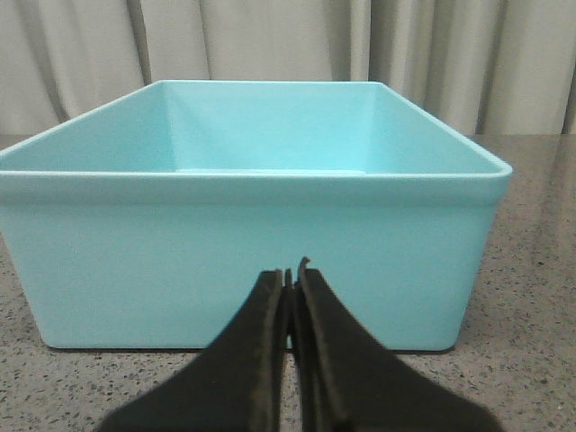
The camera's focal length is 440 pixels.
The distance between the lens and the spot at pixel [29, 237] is 20 cm.
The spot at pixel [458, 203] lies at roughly 19 cm from the camera.
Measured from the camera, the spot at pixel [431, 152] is 29 cm away.
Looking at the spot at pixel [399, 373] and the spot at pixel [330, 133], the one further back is the spot at pixel [330, 133].
